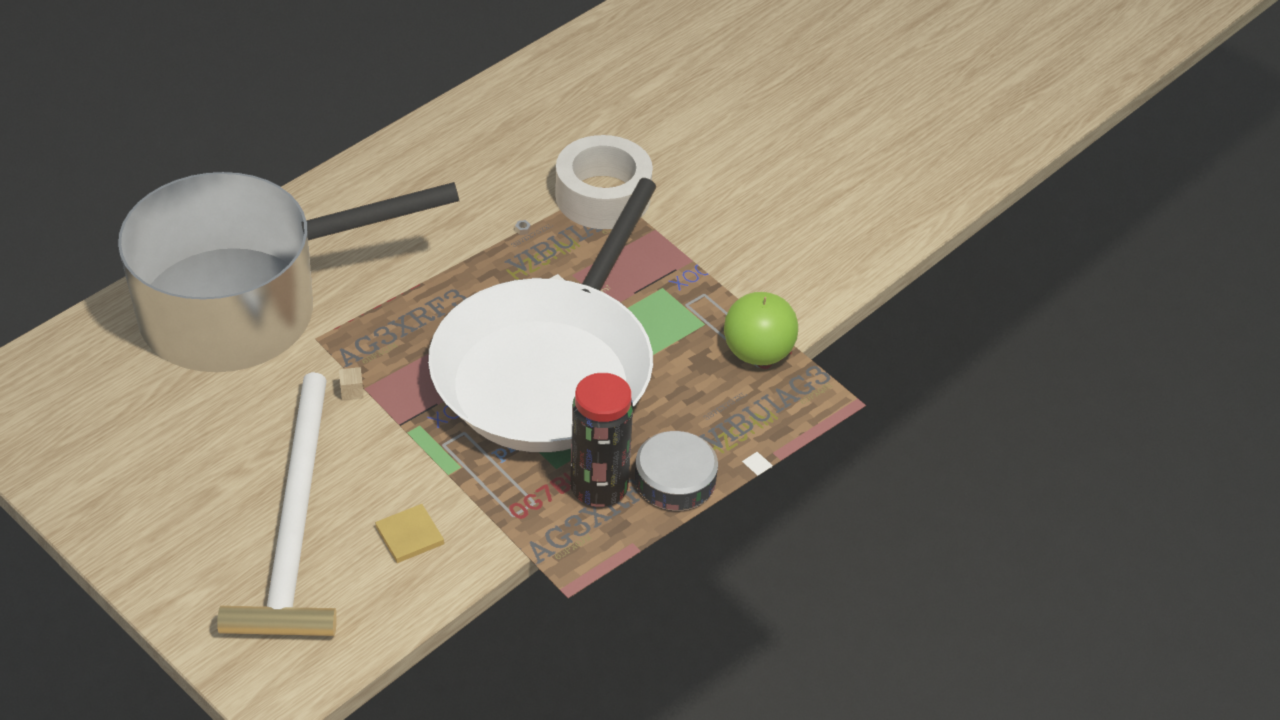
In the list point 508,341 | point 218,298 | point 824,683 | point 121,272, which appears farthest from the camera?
point 121,272

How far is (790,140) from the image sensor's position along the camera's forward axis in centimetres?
237.4

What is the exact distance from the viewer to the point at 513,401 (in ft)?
6.721

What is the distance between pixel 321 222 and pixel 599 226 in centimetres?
34.7

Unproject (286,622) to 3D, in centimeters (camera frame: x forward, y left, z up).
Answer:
(181.9, 33.8, -25.1)

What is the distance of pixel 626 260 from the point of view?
7.257ft

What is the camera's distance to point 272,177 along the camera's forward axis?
3391mm

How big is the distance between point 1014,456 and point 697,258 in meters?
0.991

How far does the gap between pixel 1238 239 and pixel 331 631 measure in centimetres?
212.8

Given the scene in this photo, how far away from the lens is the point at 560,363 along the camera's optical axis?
82.28 inches

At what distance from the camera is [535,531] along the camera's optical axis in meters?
1.934

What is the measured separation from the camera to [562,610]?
2.775 metres

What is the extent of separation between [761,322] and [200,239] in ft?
2.137

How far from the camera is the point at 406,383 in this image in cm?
206.5

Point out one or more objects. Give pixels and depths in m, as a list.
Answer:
- jar [601,439]: 1.875 m
- pan [540,348]: 2.104 m

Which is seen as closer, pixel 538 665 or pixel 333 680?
pixel 333 680

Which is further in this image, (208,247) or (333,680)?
(208,247)

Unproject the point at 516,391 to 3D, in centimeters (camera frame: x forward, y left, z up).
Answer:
(205.9, 13.4, -3.4)
